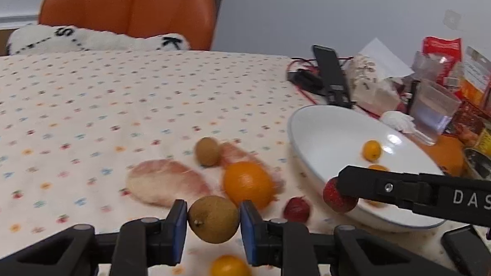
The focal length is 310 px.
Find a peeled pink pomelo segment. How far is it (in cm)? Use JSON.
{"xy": [155, 181], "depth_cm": 23.3}
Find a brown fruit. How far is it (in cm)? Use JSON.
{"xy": [213, 215], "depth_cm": 14.3}
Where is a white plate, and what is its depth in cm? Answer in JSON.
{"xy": [327, 136], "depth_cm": 35.3}
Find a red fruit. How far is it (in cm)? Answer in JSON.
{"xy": [297, 209], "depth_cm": 23.6}
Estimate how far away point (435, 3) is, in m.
0.706
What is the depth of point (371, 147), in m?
0.338
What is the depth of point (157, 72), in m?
0.446
